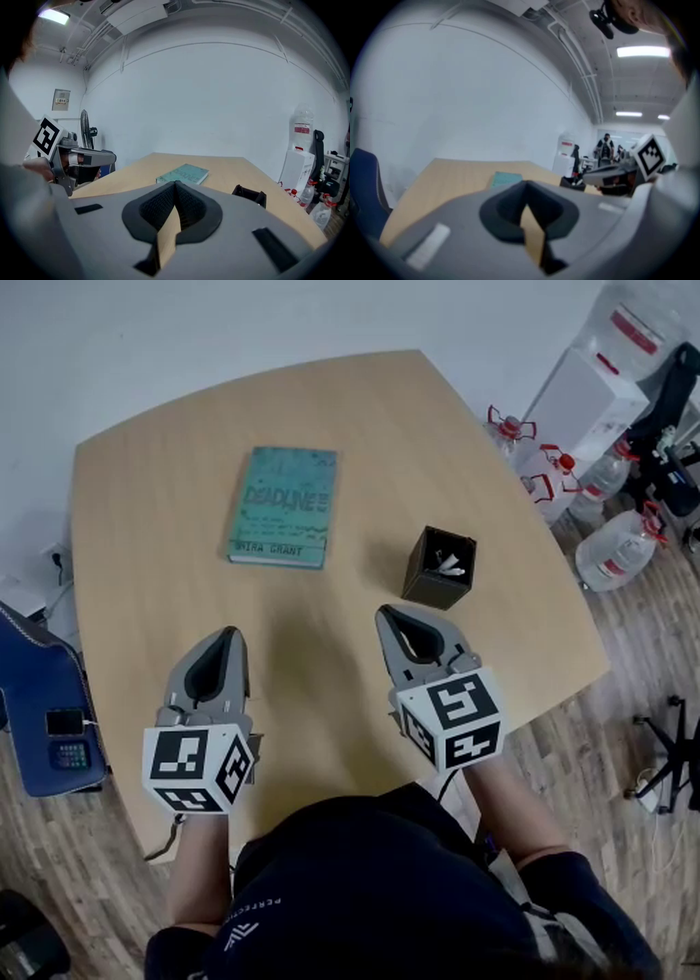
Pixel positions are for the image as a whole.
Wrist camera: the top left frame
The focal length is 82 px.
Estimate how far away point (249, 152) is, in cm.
66.5
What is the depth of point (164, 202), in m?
0.08
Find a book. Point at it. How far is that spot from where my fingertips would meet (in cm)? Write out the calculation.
Where the fingertips would meet: at (170, 178), depth ≈ 10.7 cm
Book: at (183, 174), depth ≈ 42.1 cm
Ahead = object depth − fingertip depth = 42.1 − 10.7 = 31.4 cm
Right of the fingertips ≈ 5.2 cm
Down from the fingertips ≈ 13.1 cm
Straight-line distance = √(ahead² + right² + down²) = √(31.4² + 5.2² + 13.1²) = 34.4 cm
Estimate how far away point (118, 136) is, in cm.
111.3
